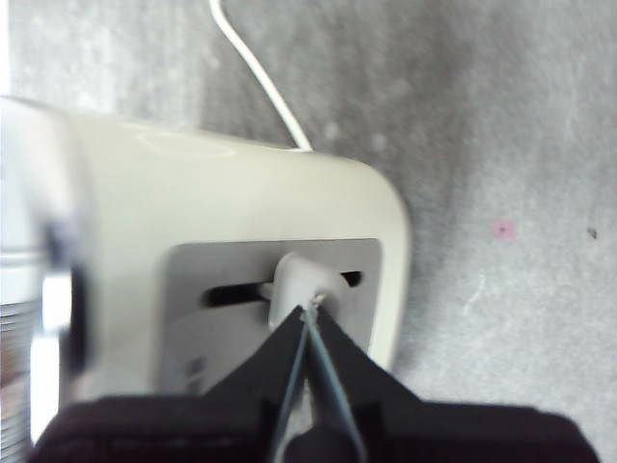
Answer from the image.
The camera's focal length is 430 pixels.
Estimate the distance between the camera and the button at (303, 282). No need to be exact. Write numbers in words.
One hundred forty-two millimetres.
Is the spot at (231, 296) less than 300 millimetres out from the lens? True or false?
True.
Which has more distance from the camera: the spot at (582, 33) or the spot at (420, 309)?
The spot at (420, 309).
How far back from the lens is the spot at (391, 258)? No need to be exact. Write numbers in words.
Two hundred six millimetres.
